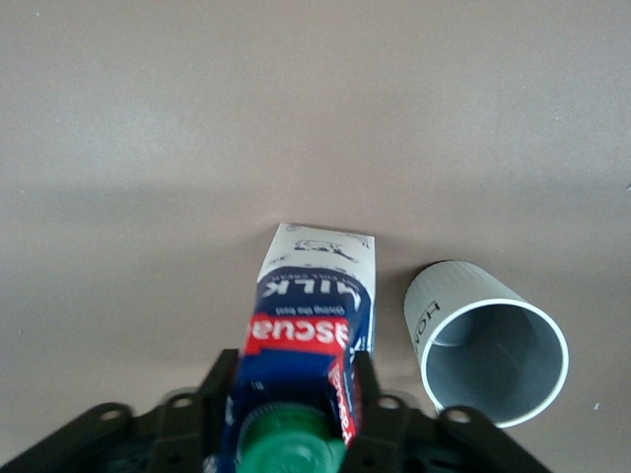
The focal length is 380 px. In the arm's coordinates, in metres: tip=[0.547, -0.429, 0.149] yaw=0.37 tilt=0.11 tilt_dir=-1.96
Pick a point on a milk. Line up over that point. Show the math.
Milk: at (315, 296)
Where the gripper would land: (294, 385)
Offset right in the image ~ 0.008 m
Offset up in the image ~ 0.035 m
Image right, in the arm's axes = (cos(yaw), sin(yaw)) = (cos(0.37), sin(0.37)) = (0.932, 0.362)
Image up, in the arm's axes = (-sin(yaw), cos(yaw)) = (-0.362, 0.932)
Move = offset right * image right + offset up * image up = 0.008 * (0.932, 0.362) + 0.035 * (-0.362, 0.932) = (-0.005, 0.036) m
Target = tip + move = (0.547, -0.429) + (-0.005, 0.036) = (0.542, -0.393) m
Distance to move = sqrt((-0.005)**2 + 0.036**2) = 0.036 m
Already lined up (within 0.02 m)? 0.036 >= 0.02, so no
